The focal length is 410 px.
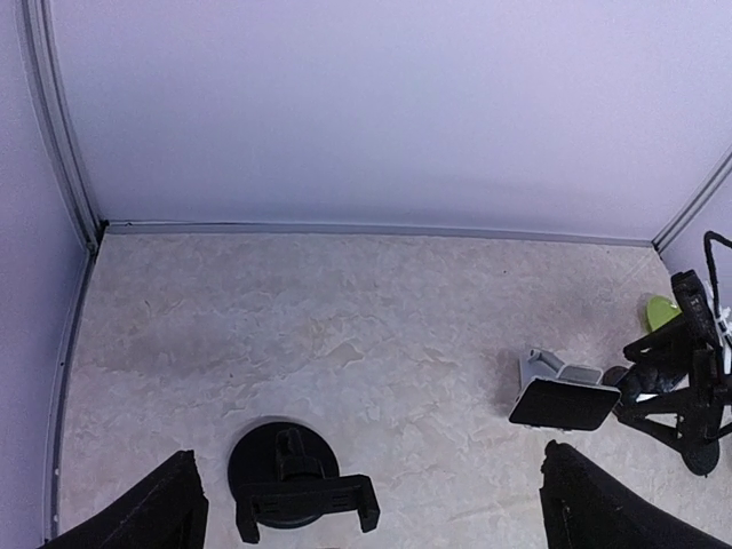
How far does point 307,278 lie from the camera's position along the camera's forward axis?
1.730 feet

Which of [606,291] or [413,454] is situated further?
[606,291]

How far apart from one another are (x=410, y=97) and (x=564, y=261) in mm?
416

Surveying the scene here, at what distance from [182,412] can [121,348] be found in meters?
0.110

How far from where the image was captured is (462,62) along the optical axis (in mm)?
431

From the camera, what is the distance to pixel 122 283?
456mm

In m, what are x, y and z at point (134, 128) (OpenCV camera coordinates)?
(-0.286, -0.180, 0.418)

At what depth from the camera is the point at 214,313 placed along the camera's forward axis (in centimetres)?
46.4

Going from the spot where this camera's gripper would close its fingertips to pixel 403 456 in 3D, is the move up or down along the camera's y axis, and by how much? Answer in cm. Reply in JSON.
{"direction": "down", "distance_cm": 14.6}

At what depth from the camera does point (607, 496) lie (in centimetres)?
6.3

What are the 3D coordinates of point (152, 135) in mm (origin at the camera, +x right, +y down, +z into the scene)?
(-267, -174, 434)

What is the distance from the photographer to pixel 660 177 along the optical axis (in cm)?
65.1

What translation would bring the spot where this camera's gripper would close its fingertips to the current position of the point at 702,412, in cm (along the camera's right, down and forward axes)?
(28.5, 6.6, 15.3)

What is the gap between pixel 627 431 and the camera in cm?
47.9

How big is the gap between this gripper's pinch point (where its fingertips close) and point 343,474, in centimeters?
33.0

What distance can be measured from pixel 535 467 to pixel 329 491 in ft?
1.147

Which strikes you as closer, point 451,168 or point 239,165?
point 239,165

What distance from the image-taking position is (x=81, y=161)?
0.430m

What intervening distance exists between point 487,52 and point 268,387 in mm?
467

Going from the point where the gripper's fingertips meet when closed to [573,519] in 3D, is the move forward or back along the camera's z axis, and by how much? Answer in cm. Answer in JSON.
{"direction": "back", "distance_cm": 1.9}

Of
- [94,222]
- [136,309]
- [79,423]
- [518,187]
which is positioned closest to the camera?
[79,423]

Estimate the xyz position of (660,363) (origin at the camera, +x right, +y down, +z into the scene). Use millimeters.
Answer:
(287, 86, 317)

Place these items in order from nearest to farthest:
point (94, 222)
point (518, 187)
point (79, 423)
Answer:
point (79, 423) < point (94, 222) < point (518, 187)

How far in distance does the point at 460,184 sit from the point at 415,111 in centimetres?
15.8

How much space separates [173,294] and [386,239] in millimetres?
312

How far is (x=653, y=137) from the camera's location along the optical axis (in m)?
0.562
